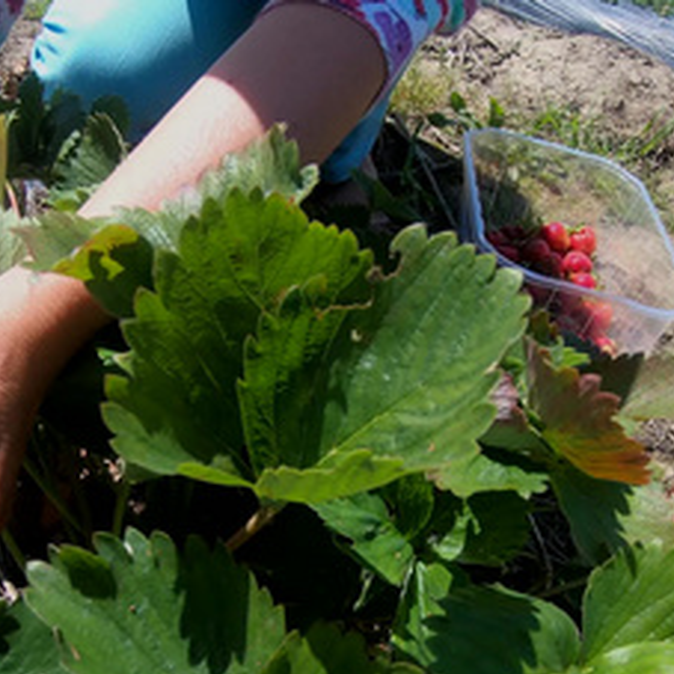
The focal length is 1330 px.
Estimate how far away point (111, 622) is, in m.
0.295
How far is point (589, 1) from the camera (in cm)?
97.4
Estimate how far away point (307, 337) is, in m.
0.302
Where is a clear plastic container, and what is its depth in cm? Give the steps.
Location: (577, 203)
Endpoints: (467, 135), (672, 322)
Size in pixels = sqrt((672 - 467)^2 + (322 - 135)^2) = 277 px
Real size: about 16.2 cm
Distance = focal length * real size / size in pixels = 1330 * 16.2 / 277 = 77.8 cm
